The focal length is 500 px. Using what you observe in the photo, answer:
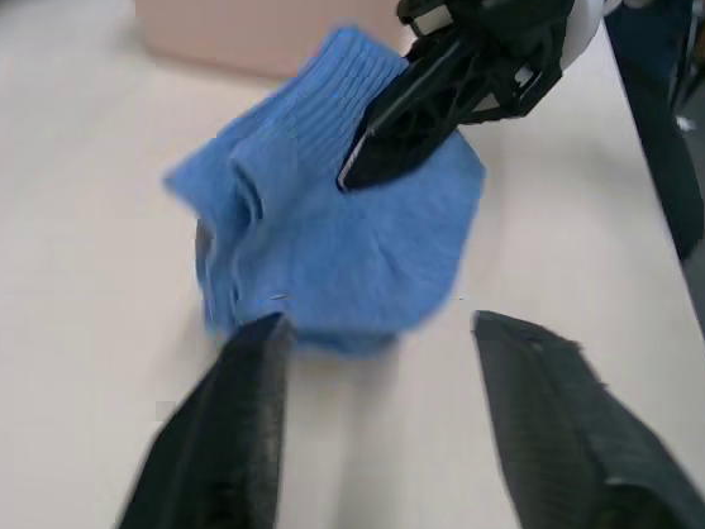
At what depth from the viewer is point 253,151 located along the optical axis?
0.469 feet

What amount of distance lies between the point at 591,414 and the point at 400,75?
0.481 ft

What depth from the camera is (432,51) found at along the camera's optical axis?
0.189 metres

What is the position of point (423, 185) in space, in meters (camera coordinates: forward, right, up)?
(0.188, 0.026, 0.029)

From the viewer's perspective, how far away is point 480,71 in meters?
0.187

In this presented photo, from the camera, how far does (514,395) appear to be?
80 mm

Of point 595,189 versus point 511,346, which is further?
point 595,189

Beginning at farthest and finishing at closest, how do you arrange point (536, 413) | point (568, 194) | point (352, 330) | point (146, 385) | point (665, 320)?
point (568, 194), point (665, 320), point (146, 385), point (352, 330), point (536, 413)

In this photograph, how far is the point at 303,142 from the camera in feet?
0.534

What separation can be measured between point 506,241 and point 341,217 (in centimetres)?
14.4

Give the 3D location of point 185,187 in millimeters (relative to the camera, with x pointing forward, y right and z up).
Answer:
(141, -47, 21)

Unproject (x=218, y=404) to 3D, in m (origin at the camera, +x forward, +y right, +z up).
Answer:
(0.066, -0.018, -0.019)

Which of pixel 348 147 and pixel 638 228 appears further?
pixel 638 228

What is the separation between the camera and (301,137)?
16.2 centimetres

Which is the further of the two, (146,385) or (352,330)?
(146,385)

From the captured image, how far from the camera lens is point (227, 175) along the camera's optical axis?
143 millimetres

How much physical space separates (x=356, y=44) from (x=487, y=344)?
0.386 feet

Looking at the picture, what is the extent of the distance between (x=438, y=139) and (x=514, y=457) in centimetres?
13.2

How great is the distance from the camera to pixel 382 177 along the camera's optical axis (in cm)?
18.3

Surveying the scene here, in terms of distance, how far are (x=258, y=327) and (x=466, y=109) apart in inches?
5.41

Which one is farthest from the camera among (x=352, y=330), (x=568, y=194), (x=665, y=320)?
(x=568, y=194)

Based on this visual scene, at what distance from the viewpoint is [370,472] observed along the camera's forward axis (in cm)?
18.5
